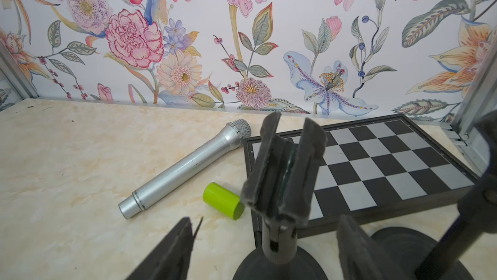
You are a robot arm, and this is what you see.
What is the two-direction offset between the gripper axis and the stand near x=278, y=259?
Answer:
It's 0.7 centimeters right and 5.4 centimeters down.
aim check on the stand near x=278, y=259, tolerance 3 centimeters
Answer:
no
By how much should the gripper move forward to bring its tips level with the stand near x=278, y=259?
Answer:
2.0 centimeters more.
